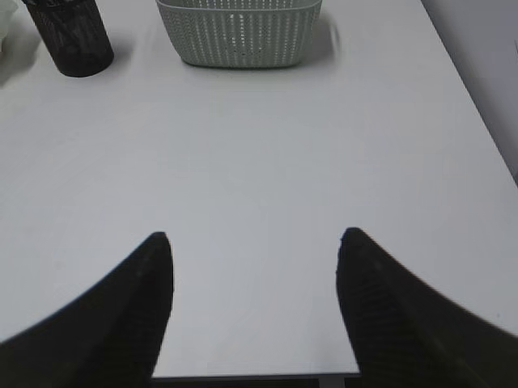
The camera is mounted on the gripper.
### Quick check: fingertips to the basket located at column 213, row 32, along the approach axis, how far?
15.4 in

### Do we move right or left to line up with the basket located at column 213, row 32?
left

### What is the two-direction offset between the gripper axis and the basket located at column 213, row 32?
left: 1.7 in and up: 1.5 in

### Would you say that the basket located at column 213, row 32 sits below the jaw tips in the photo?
no

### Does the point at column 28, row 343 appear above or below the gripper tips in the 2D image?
below

